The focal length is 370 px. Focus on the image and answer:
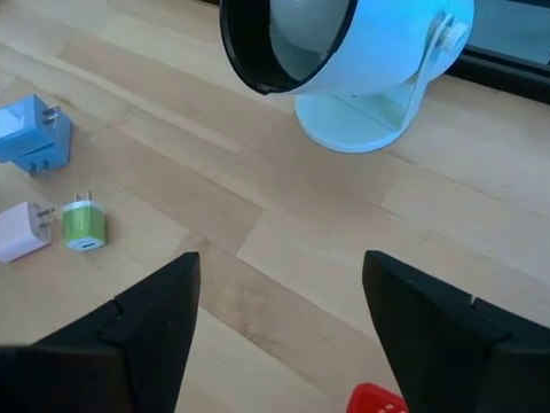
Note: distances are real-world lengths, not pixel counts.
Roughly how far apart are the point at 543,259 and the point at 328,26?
0.714 ft

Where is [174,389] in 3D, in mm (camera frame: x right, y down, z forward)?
(-22, 41, 81)

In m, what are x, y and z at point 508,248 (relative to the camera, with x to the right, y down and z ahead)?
(0.167, 0.030, 0.277)

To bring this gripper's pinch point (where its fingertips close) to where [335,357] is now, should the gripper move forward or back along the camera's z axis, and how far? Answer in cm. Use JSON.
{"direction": "forward", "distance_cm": 15.1}

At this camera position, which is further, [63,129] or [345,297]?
[63,129]

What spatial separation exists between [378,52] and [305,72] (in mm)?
58

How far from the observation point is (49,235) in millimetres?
329

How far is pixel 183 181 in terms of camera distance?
33.6 centimetres

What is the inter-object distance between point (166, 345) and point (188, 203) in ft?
0.853

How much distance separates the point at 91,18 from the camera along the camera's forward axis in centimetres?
45.5

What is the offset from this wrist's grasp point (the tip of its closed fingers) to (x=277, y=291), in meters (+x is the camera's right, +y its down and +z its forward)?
(-0.002, 0.047, 0.175)

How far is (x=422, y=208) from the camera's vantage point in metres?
0.297

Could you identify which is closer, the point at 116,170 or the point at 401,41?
the point at 401,41

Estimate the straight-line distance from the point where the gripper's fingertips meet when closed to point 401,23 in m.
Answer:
0.163

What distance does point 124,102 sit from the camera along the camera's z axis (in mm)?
387

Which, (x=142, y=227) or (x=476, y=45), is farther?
(x=476, y=45)

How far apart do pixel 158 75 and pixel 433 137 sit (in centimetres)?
28.4

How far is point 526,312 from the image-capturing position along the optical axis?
0.845 ft

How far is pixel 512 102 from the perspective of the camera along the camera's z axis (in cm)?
32.5

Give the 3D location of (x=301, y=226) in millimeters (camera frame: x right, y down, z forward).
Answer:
(21, 16, 304)

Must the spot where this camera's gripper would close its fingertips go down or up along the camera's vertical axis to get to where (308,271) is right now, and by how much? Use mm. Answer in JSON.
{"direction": "down", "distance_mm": 31}

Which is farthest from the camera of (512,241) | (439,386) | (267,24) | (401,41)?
(512,241)

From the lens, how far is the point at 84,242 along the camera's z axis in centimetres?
30.3

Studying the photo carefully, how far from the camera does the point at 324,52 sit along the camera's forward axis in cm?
23.2

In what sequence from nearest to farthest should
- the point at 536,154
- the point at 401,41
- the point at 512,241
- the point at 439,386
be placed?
the point at 439,386, the point at 401,41, the point at 512,241, the point at 536,154

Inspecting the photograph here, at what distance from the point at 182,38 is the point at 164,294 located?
409 mm

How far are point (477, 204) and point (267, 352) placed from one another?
0.634 ft
